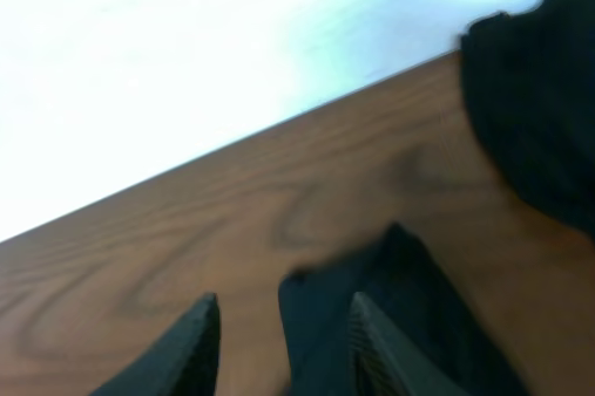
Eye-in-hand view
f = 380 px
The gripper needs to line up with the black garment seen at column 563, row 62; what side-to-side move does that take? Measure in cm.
Right: 15.7 centimetres

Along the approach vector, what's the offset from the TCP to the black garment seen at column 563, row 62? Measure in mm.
153 millimetres

